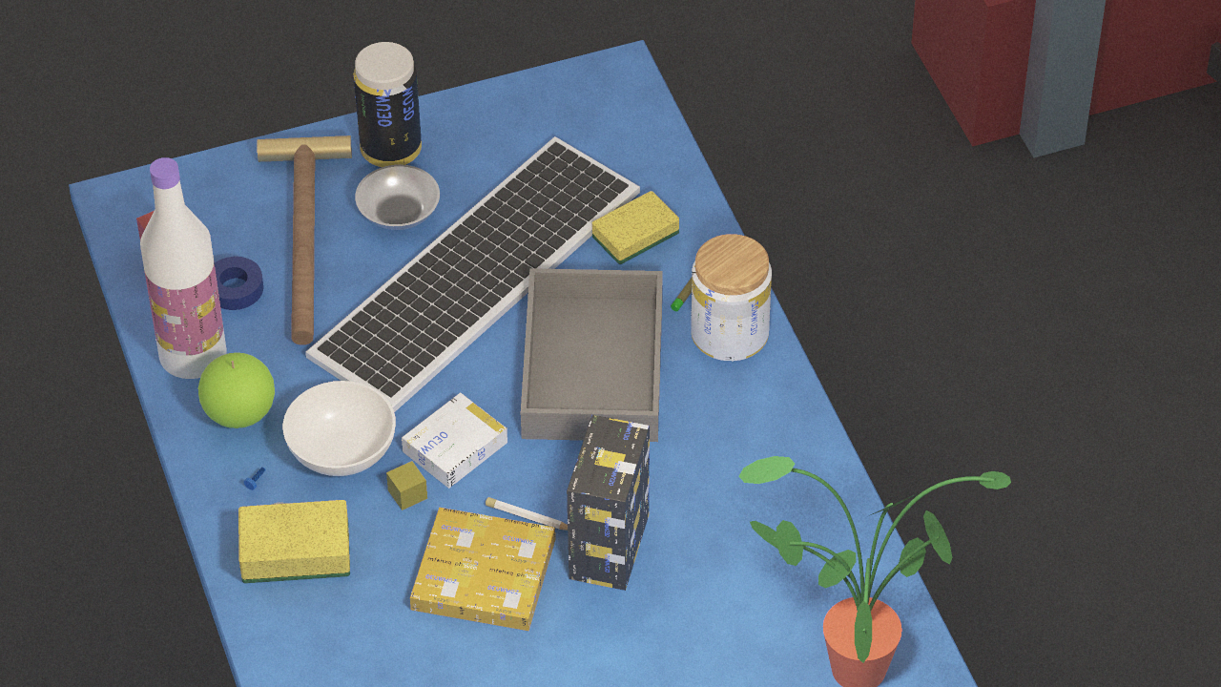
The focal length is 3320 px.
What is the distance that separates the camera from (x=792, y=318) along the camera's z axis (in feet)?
15.796

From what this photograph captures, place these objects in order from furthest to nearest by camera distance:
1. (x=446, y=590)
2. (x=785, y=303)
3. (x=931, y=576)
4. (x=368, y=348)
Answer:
(x=785, y=303) → (x=931, y=576) → (x=368, y=348) → (x=446, y=590)

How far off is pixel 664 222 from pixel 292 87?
144.3 centimetres

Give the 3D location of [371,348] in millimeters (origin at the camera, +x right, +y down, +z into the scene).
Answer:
(-268, 6, 3713)

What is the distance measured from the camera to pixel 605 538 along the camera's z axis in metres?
3.452

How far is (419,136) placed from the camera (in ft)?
12.825

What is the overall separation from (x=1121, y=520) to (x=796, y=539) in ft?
4.585

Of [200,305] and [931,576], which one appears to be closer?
[200,305]

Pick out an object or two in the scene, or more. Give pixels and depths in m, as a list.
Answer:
- tray (590, 350): 3.727 m
- bowl (397, 197): 3.882 m

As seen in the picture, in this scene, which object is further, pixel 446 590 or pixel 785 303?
pixel 785 303

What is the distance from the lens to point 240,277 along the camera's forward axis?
3803 millimetres

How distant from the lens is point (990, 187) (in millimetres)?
4982

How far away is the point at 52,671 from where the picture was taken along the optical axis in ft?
14.487

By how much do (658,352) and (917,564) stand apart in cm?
45.5

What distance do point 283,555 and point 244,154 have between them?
2.080 feet

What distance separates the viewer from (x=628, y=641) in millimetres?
3470

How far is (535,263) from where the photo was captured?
12.450 ft

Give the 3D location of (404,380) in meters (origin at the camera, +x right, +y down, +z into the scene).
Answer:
(-0.228, 0.041, 3.682)
